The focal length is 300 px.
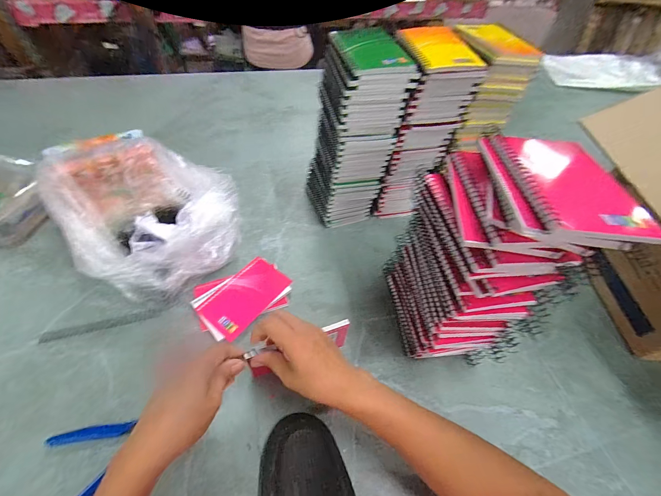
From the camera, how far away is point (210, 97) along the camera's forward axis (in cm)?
92.0

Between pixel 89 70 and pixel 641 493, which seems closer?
pixel 641 493

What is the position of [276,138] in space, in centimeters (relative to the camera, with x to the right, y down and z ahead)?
(-14.5, -29.4, 79.2)

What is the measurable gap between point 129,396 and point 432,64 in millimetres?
585

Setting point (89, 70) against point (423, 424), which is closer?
point (423, 424)

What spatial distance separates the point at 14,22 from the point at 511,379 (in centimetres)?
251.8

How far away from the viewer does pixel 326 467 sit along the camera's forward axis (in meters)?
0.33

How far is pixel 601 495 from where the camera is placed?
34.7 centimetres

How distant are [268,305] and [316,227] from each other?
0.19 m

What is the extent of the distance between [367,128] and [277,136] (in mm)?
434

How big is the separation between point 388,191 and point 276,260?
0.25 m

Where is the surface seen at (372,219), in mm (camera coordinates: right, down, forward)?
(86, -59, 602)

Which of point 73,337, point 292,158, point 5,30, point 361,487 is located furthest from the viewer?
point 5,30

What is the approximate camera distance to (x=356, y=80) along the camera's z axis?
37.1 centimetres

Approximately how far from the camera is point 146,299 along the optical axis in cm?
43.6

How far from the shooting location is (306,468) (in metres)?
0.32

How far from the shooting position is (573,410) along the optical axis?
400 millimetres

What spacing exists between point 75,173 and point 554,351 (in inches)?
31.40

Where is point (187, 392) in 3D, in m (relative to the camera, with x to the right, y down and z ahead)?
(-0.128, 0.129, 0.265)

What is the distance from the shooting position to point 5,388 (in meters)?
0.37

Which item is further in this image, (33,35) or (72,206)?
(33,35)

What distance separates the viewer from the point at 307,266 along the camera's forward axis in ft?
1.71

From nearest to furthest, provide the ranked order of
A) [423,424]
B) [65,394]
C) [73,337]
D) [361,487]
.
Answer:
[423,424] → [361,487] → [65,394] → [73,337]
